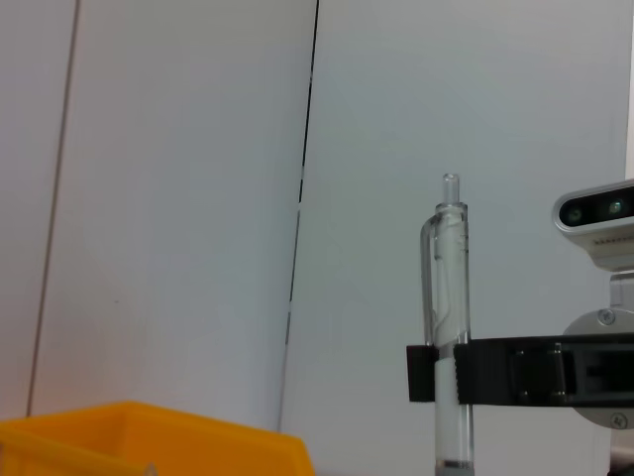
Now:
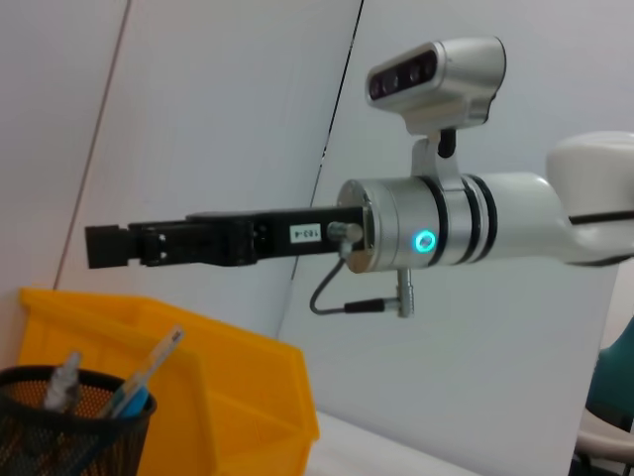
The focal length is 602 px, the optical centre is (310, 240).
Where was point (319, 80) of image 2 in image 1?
[284, 138]
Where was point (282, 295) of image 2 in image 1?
[280, 361]
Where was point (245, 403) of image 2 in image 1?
out of view
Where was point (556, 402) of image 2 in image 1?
[583, 437]
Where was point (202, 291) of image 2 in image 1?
[193, 378]
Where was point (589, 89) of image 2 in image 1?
[559, 107]
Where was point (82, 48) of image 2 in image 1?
[23, 157]
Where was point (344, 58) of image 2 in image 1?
[306, 110]
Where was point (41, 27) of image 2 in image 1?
out of view
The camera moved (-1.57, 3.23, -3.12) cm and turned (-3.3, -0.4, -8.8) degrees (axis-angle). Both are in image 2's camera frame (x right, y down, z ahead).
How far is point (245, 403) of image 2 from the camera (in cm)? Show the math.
Match in image 1: out of view, so can't triangulate
Depth ~ 51.0 cm
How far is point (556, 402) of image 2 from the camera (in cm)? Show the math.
Match in image 1: (583, 437)
Lens distortion: small
Corrected for the turn = (583, 437) rotated by (3.3, 0.4, 8.8) degrees = (553, 439)
Parallax in y = 439 - 402 = 37 px
Pixels from centre = 439 - 240 = 199 px
Depth = (focal length * move down - pixels from centre * move ahead) / parallax = (602 * 3.23 - 199 * (-3.12)) / 37 = (1944.46 - (-620.88)) / 37 = 2565.34 / 37 = 69.3 cm
